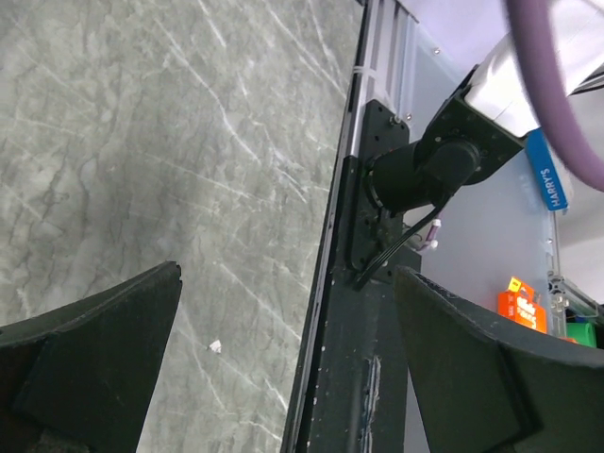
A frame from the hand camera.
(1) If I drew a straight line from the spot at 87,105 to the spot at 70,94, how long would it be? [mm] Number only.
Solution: 11
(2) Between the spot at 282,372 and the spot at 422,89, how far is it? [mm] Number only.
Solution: 410
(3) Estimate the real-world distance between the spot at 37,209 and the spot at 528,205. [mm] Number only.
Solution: 717
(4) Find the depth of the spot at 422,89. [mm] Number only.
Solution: 499
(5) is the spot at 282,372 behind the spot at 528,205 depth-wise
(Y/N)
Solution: N
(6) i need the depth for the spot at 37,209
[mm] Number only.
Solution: 208
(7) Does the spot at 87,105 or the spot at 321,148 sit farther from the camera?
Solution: spot at 321,148
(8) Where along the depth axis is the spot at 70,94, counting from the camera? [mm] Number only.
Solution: 230
